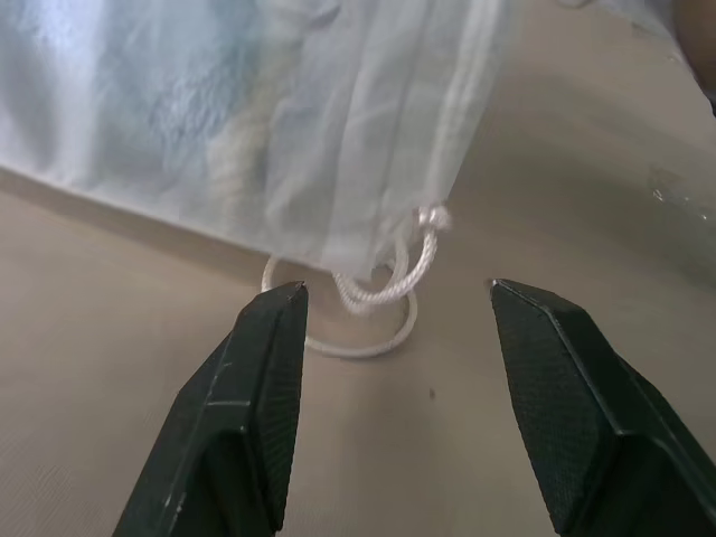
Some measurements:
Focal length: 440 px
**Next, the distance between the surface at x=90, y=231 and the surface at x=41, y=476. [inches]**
2.9 inches

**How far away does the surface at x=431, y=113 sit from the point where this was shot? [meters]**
0.095 meters

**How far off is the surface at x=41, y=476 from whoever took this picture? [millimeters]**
90 millimeters

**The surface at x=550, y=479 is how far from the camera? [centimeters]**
7.1 centimeters

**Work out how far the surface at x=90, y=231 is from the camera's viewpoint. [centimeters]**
13.5 centimeters

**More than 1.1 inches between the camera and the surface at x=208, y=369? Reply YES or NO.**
YES

